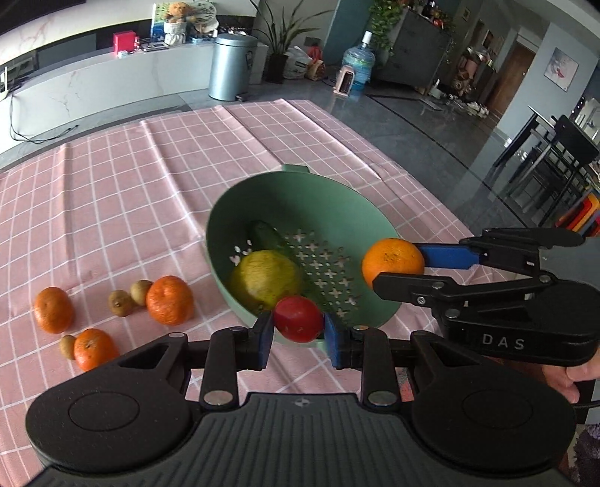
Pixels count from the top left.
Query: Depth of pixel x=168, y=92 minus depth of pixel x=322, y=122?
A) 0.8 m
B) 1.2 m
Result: A
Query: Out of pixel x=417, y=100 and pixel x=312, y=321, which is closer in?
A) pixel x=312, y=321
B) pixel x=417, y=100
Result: A
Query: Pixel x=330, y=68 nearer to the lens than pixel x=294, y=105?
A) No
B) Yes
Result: A
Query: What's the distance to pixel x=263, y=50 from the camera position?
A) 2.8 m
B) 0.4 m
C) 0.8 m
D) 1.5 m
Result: D
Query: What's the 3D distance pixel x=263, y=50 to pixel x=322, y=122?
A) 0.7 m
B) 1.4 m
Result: B
